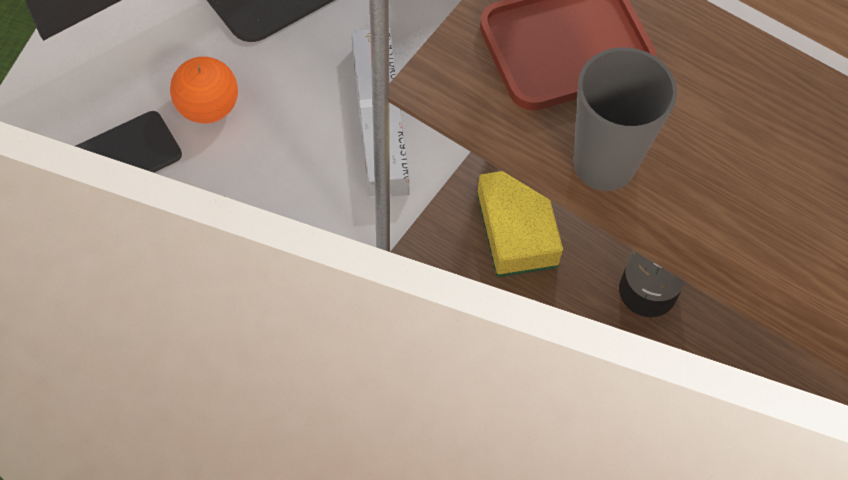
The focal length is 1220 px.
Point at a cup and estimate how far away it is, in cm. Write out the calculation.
Pixel: (624, 101)
Edge pixels: (577, 95), (654, 139)
Apparent size = sqrt((654 - 577)^2 + (139 - 95)^2) = 89 px
Actual size: about 6.4 cm
Distance from the camera = focal length * actual size / apparent size = 1220 * 6.4 / 89 = 87.7 cm
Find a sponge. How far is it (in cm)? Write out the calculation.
Pixel: (518, 225)
Edge pixels: (485, 228), (552, 213)
Apparent size = sqrt((552 - 485)^2 + (228 - 213)^2) = 69 px
Actual size: about 7.0 cm
Distance from the camera = focal length * actual size / apparent size = 1220 * 7.0 / 69 = 123.8 cm
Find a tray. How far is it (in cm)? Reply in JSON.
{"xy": [555, 43], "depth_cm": 100.2}
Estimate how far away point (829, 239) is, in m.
0.928
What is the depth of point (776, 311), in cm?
90.0
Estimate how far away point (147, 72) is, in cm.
135.7
